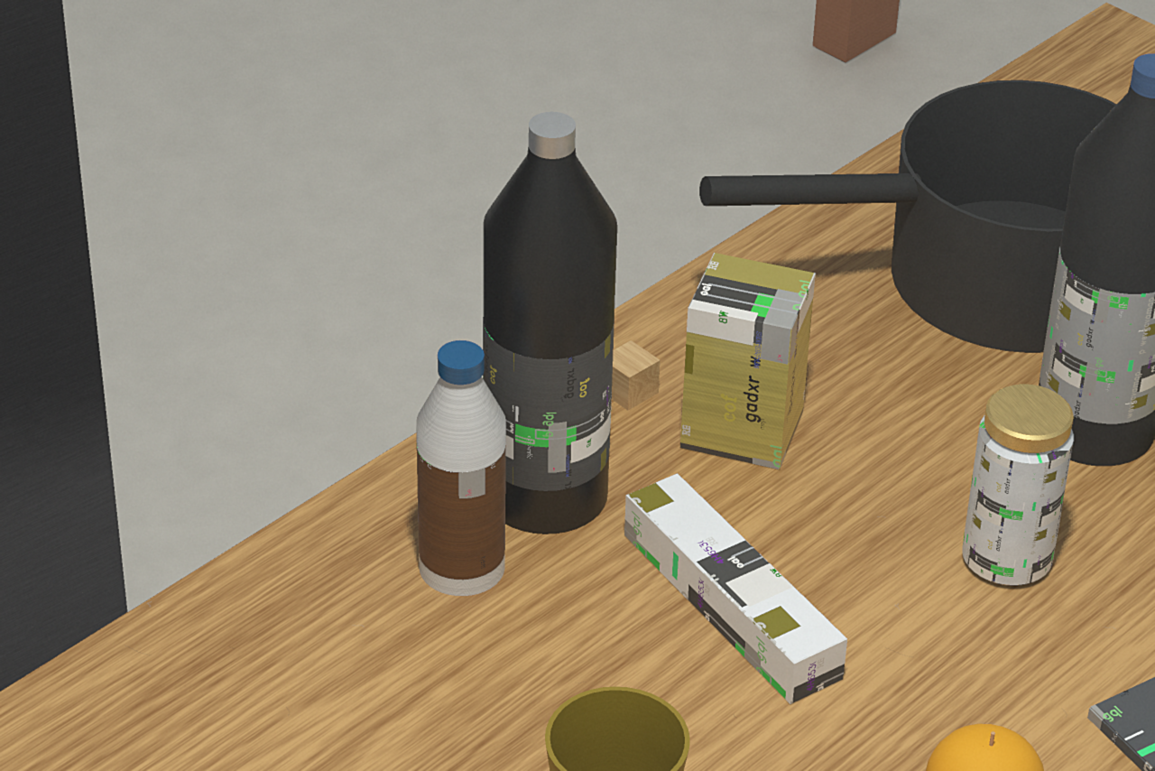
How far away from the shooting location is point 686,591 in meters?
1.95

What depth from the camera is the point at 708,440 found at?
2063mm

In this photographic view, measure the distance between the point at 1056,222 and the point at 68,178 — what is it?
2.924 feet

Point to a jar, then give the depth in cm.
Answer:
(1018,485), 190.8 cm

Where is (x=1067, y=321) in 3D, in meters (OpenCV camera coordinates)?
(0.342, -0.044, 2.014)

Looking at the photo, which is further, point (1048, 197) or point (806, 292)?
point (1048, 197)

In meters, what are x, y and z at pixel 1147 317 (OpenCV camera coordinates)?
(0.392, -0.047, 1.988)

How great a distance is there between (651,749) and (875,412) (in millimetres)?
446

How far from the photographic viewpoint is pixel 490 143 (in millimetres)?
3720

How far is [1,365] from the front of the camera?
265.9 centimetres

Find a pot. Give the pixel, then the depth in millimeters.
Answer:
(981,173), 2298 millimeters

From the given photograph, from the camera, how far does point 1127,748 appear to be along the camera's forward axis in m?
1.85

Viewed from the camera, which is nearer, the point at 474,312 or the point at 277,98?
the point at 474,312

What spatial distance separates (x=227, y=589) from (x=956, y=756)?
51.2 cm

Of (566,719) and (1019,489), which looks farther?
(1019,489)

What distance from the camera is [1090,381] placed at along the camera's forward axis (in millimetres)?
2026

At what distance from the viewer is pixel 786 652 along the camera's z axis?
186.3cm

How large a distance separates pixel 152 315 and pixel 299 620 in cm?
154.7

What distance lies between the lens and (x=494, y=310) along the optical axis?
190.3 cm
